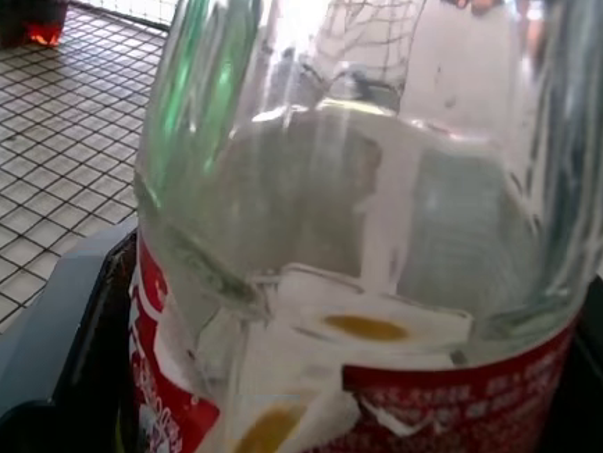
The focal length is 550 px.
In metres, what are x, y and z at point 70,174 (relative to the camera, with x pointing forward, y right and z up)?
(0.240, -0.104, 0.024)

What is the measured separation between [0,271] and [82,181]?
0.064 m

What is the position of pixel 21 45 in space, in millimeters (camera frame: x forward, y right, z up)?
(334, -180, 117)

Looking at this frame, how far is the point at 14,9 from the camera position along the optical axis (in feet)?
1.037

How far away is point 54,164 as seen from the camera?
0.243 m

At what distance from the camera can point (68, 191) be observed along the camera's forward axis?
0.757 feet

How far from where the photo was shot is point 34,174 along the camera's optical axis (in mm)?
234

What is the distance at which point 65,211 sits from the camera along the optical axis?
0.720 ft

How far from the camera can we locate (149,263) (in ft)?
0.195

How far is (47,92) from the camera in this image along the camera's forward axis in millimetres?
295

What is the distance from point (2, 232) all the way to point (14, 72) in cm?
14.9

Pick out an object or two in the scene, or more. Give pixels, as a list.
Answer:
- bottle (366, 209)

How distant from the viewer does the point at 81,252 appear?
74 millimetres
